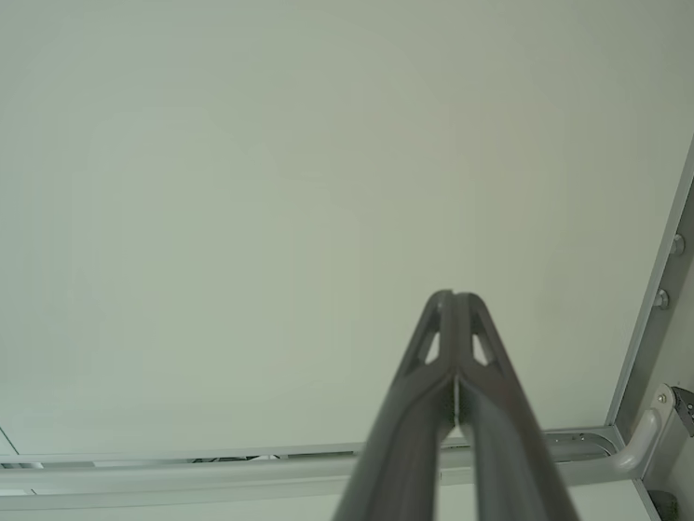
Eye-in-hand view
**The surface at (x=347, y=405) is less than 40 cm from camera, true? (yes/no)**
no

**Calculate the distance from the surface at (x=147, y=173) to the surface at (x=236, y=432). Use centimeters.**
49.9

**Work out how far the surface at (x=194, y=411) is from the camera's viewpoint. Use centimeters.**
87.2

